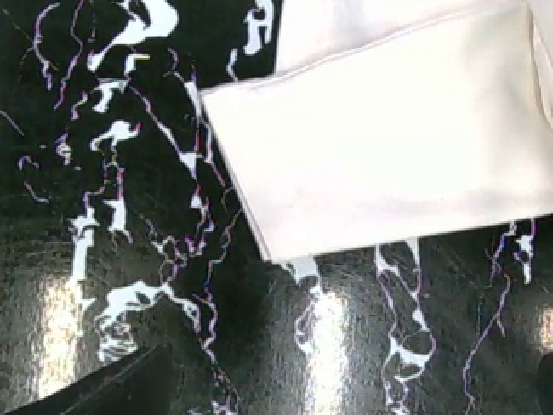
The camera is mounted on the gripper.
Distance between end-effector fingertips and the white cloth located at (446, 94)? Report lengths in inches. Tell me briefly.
9.2in from the fingertips.

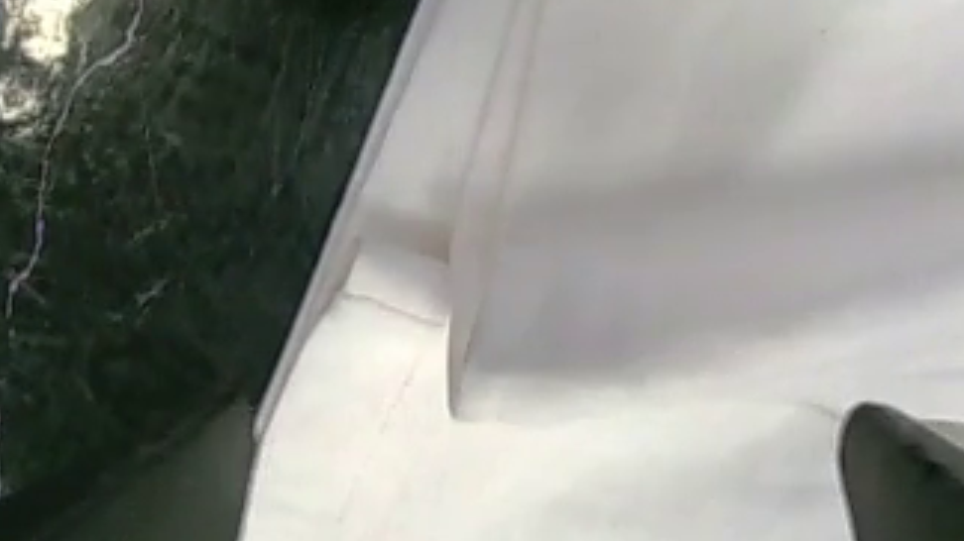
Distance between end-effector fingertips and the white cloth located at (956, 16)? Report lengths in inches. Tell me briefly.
3.6in from the fingertips.

